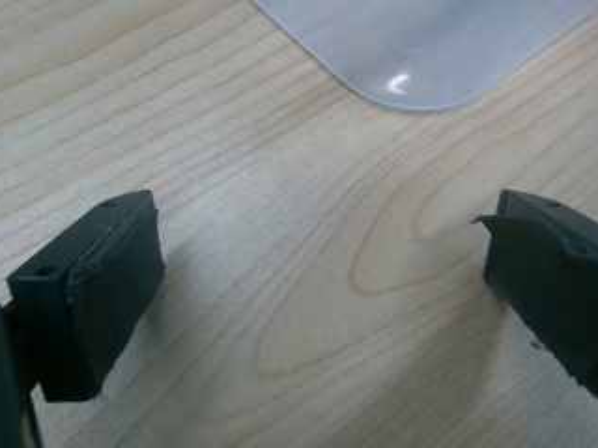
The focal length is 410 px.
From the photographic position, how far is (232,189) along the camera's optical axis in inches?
4.51

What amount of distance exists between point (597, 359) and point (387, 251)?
51mm

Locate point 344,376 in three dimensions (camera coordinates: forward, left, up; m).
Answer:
(0.096, -0.011, -0.036)

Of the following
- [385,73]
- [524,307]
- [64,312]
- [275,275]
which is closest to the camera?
[64,312]

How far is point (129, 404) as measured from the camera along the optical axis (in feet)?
0.304

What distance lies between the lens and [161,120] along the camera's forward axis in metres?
0.123

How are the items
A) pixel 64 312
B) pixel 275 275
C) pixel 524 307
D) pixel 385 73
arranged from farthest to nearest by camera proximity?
pixel 385 73 > pixel 275 275 > pixel 524 307 > pixel 64 312

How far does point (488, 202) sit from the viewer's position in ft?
0.379

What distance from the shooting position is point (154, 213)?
0.298ft

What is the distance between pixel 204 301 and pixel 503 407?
75 millimetres

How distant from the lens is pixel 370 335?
0.100 m

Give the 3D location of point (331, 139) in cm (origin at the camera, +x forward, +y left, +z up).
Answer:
(12.2, -1.0, 2.6)

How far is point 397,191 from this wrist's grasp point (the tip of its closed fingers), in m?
0.023

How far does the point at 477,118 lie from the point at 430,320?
0.066 metres

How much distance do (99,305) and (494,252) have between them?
0.085m

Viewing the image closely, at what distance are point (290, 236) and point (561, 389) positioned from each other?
75mm

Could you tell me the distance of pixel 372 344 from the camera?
99mm

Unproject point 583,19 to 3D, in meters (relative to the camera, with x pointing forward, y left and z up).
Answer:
(0.144, -0.101, 0.073)

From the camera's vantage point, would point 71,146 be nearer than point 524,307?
No

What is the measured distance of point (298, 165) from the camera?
118 millimetres

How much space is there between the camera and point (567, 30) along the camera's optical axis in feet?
0.466

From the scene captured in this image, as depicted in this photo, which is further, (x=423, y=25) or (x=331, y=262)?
(x=423, y=25)

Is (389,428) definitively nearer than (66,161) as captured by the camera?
Yes

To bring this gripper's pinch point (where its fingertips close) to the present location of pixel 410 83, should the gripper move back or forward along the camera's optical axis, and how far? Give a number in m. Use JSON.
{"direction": "forward", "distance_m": 0.019}

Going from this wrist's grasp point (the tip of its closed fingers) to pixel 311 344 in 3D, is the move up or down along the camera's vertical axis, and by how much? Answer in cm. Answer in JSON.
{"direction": "down", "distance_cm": 2.7}

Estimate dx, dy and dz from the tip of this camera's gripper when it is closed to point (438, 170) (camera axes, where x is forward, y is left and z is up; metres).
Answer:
(0.007, -0.032, 0.018)

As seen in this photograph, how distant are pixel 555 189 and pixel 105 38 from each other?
0.150 meters
